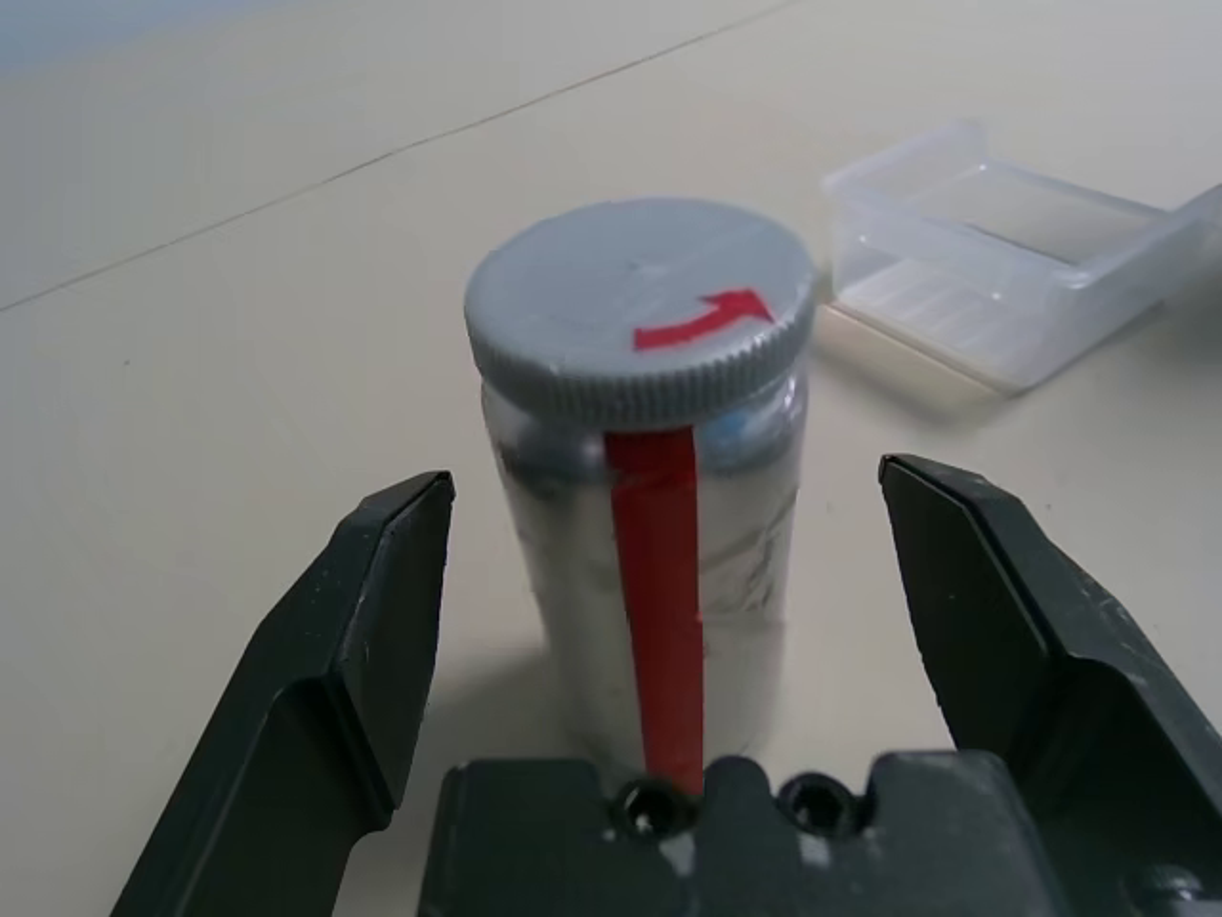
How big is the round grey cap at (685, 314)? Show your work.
Actual size ≈ 4.7 cm
Edge pixels: (466, 314), (812, 314)
Apparent size = 812 - 466 = 346 px
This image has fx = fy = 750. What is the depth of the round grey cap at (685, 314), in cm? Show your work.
Distance from the camera = focal length × actual size / apparent size = 750 × 4.7 / 346 = 10.2 cm
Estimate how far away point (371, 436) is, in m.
0.262
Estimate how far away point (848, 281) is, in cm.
28.9
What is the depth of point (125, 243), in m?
0.387
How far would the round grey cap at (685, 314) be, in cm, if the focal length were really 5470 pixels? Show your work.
Distance from the camera = focal length × actual size / apparent size = 5470 × 4.7 / 346 = 74.3 cm
